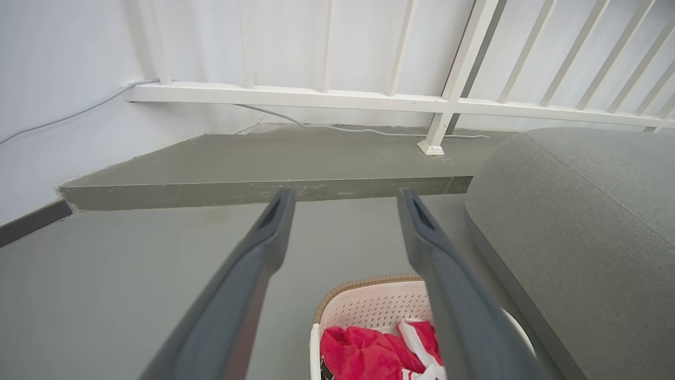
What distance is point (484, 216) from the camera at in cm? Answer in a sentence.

In this image, the depth of point (484, 216) is roughly 56.1 cm.

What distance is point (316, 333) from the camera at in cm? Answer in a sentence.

In this image, the depth of point (316, 333) is roughly 32.4 cm.

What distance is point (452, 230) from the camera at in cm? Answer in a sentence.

In this image, the depth of point (452, 230) is roughly 70.2 cm.

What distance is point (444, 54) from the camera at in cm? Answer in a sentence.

In this image, the depth of point (444, 54) is roughly 93.2 cm.

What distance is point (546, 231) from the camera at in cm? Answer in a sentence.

In this image, the depth of point (546, 231) is roughly 42.6 cm.

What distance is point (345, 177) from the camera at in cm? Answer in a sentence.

In this image, the depth of point (345, 177) is roughly 71.7 cm.

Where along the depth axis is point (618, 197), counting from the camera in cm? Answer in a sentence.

From where the picture was taken, point (618, 197) is about 35.8 cm away.

